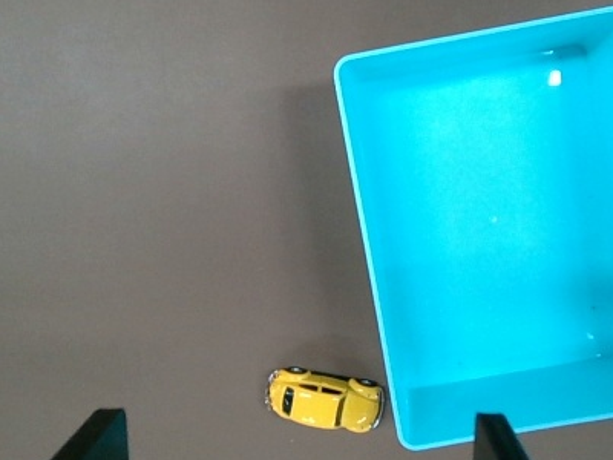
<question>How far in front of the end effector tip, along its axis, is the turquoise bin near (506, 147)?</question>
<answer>39.7cm</answer>
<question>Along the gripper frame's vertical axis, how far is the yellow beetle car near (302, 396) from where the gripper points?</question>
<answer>down 15.7cm</answer>
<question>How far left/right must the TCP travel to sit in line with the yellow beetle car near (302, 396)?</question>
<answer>left 2.6cm</answer>
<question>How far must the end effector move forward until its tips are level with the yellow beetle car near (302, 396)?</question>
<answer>37.3cm</answer>
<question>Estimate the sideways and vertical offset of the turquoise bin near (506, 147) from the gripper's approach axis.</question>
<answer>right 16.4cm, up 7.3cm</answer>
